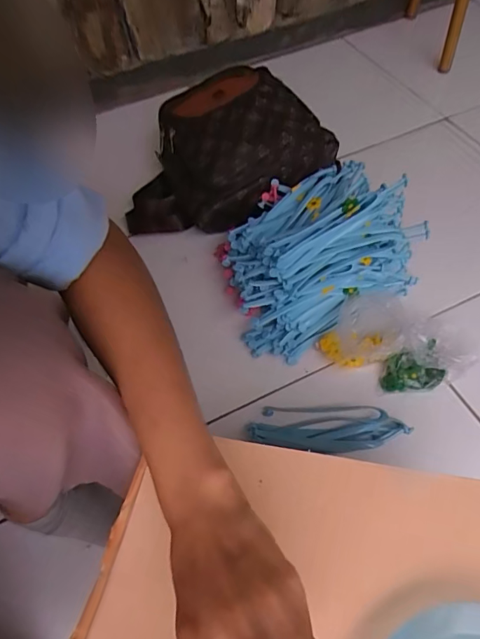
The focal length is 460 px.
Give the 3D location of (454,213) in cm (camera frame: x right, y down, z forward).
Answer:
(42.3, -20.5, 92.1)

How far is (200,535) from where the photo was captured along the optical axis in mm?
235

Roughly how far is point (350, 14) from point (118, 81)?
566 mm

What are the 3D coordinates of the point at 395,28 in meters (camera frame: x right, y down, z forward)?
(0.372, -0.683, 1.169)

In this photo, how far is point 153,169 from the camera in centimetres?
105.8

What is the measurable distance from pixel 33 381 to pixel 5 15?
0.949 meters

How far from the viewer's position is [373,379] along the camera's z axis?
0.623 meters

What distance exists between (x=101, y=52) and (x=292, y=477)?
96.1cm

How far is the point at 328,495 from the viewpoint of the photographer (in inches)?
12.10

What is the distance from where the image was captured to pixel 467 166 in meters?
0.903

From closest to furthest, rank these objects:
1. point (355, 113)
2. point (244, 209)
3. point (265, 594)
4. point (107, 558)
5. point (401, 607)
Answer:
1. point (265, 594)
2. point (401, 607)
3. point (107, 558)
4. point (244, 209)
5. point (355, 113)

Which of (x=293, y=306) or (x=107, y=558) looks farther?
(x=293, y=306)

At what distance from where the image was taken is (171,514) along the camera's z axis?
252 millimetres

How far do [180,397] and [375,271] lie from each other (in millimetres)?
430

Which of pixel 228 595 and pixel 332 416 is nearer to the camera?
pixel 228 595

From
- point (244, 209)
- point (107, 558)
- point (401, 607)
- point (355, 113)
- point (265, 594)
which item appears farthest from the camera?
point (355, 113)

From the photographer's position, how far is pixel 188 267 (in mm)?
786

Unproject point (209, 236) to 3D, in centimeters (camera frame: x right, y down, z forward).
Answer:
(-5.0, -13.4, 79.5)

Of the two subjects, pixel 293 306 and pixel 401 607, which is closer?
pixel 401 607

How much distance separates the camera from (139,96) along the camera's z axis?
101.2cm

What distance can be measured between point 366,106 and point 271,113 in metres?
0.506

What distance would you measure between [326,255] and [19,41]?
2.490 ft

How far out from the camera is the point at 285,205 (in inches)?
27.60
